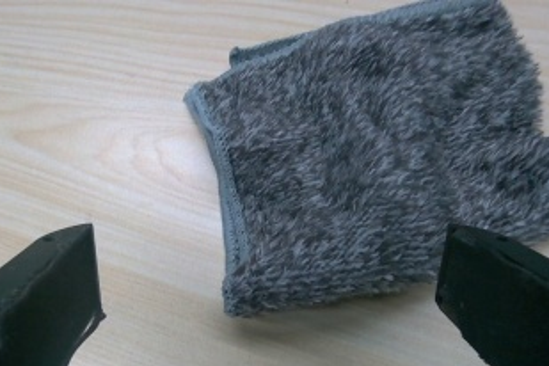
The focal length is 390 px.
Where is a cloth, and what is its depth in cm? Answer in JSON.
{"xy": [373, 151], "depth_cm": 14.9}
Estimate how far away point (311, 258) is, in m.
0.14
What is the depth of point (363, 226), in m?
0.14
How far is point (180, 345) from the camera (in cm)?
16.0
